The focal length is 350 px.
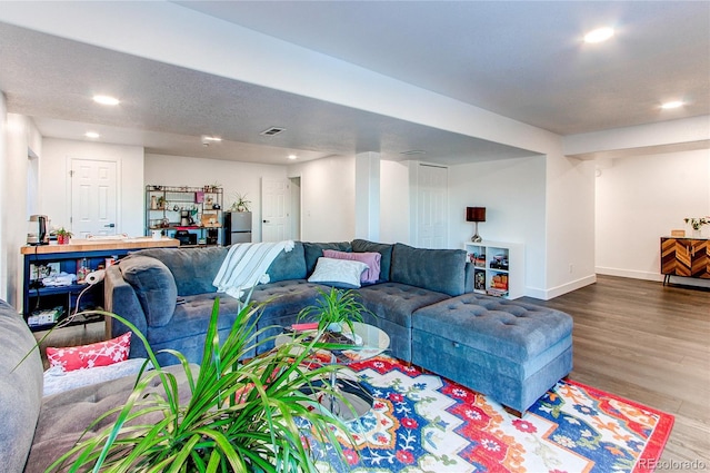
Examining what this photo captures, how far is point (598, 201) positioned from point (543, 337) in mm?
6431

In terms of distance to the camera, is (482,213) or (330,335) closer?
(330,335)

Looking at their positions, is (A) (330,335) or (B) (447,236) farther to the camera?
(B) (447,236)

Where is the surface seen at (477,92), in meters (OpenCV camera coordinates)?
(1.23, -1.44, 3.49)

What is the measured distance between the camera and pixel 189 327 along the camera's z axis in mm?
2722

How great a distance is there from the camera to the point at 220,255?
358cm

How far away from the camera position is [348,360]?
7.20ft

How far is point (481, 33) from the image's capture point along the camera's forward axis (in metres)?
2.34

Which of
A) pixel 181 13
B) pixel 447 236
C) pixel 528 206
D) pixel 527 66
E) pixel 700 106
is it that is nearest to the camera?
pixel 181 13

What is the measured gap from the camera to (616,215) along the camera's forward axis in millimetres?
6974

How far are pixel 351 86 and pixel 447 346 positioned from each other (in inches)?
85.9

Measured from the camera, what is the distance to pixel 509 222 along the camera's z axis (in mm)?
5579

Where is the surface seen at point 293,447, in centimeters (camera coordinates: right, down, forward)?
(-12, 41, 68)

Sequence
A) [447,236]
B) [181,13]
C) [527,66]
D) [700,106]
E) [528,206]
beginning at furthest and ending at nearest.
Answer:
[447,236], [528,206], [700,106], [527,66], [181,13]

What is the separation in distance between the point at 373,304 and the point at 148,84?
7.99ft

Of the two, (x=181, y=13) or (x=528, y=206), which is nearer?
(x=181, y=13)

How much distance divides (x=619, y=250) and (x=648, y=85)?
4768 millimetres

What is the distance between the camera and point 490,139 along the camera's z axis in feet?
13.6

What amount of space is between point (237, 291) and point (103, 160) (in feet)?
14.9

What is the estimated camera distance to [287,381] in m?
0.77

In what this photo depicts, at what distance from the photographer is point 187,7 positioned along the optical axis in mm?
2086

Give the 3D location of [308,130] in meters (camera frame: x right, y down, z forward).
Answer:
(-0.50, -1.13, 3.73)

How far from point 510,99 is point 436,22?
6.08 feet
